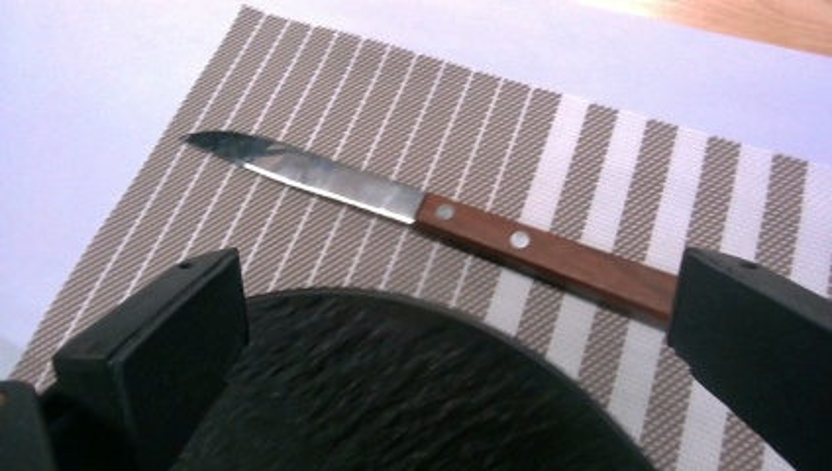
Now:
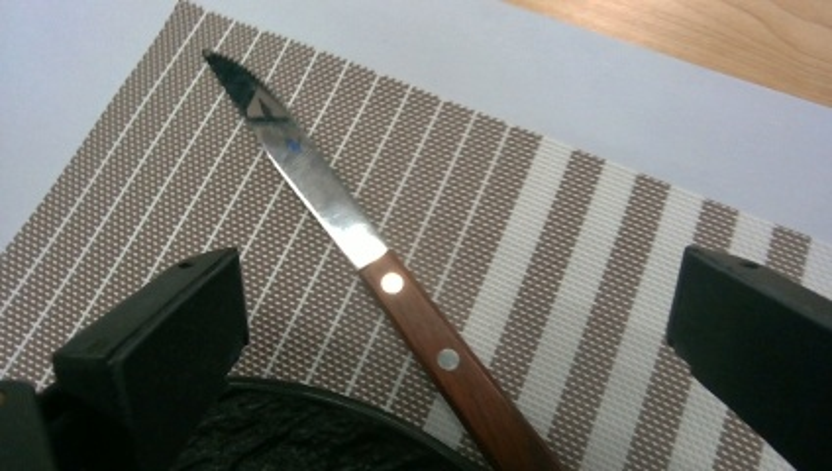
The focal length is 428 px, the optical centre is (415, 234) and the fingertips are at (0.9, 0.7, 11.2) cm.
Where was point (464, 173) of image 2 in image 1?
[496, 128]
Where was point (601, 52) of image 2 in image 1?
[608, 23]
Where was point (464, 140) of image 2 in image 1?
[494, 102]
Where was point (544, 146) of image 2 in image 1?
[564, 102]
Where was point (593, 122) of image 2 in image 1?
[605, 80]
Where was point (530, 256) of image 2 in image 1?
[560, 194]
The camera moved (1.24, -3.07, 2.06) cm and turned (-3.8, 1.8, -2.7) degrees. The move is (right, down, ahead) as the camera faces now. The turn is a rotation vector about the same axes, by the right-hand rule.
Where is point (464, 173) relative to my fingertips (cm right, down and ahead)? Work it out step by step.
Match in image 1: (496, 128)
Lens distortion: small
With the camera's turn undone = (496, 128) rotated by (3.8, -1.8, 2.7) degrees = (489, 102)
Shift in y = 102 - 173 = -71 px
Pixels from centre = 102 - 234 = -132 px
Depth = (focal length × move down - pixels from centre × move ahead) / shift = (428 × (-3.07) - (-132) × 2.06) / (-71) = (-1313.96 - (-271.92)) / (-71) = -1042.04 / (-71) = 14.7 cm
Right of the camera = (x - centre x) × depth / focal length = (464 - 415) × 14.7 / 428 = 1.7 cm
Down from the camera = (y - centre y) × depth / focal length = (173 - 234) × 14.7 / 428 = -2.1 cm
Offset = (right, down, depth) - fingertips = (1.7, -2.1, 14.7) - (0.9, 0.7, 11.2) = (0.8, -2.8, 3.5) cm
Would the fingertips close on that exact spot? no
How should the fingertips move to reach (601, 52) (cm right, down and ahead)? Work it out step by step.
Match in image 1: (608, 23)
Lens distortion: small
With the camera's turn undone = (608, 23) rotated by (3.8, -1.8, 2.7) degrees = (609, -1)
Shift in y = -1 - 52 = -53 px
Pixels from centre = -1 - 234 = -235 px
Depth = (focal length × move down - pixels from centre × move ahead) / shift = (428 × (-3.07) - (-235) × 2.06) / (-53) = (-1313.96 - (-484.1)) / (-53) = -829.86 / (-53) = 15.7 cm
Right of the camera = (x - centre x) × depth / focal length = (601 - 415) × 15.7 / 428 = 6.8 cm
Down from the camera = (y - centre y) × depth / focal length = (52 - 234) × 15.7 / 428 = -6.7 cm
Offset = (right, down, depth) - fingertips = (6.8, -6.7, 15.7) - (0.9, 0.7, 11.2) = (5.9, -7.4, 4.5) cm
Would the fingertips close on that exact spot? no
